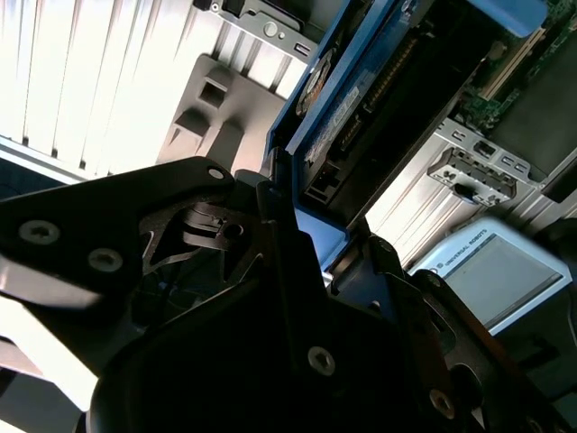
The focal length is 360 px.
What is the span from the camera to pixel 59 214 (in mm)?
74

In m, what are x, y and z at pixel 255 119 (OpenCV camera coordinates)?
(-0.041, -0.124, 0.464)

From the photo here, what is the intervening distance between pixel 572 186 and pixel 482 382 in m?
0.310

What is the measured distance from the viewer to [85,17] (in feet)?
1.334

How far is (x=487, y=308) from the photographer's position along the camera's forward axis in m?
0.616

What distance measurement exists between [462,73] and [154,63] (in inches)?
16.35

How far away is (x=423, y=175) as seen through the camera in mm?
509

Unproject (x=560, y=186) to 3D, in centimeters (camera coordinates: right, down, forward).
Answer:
(24.8, -2.6, 32.0)

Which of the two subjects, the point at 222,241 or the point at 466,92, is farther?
the point at 466,92

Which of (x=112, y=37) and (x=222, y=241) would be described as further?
(x=112, y=37)

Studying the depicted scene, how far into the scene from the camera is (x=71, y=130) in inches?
19.06

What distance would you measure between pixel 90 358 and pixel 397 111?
0.105m

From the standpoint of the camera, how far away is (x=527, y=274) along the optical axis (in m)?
0.567

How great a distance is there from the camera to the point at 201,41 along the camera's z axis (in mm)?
418

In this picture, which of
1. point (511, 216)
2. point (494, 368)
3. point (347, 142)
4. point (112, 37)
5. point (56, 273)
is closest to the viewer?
point (56, 273)

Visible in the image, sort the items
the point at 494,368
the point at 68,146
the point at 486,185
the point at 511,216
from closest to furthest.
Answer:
the point at 494,368, the point at 486,185, the point at 68,146, the point at 511,216

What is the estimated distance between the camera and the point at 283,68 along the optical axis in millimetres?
433

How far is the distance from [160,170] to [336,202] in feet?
0.206

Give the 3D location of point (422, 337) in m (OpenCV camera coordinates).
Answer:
(0.033, 0.030, 0.086)

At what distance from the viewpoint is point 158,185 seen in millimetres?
95

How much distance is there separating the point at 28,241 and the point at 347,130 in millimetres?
94

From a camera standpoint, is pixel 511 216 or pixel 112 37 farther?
pixel 511 216
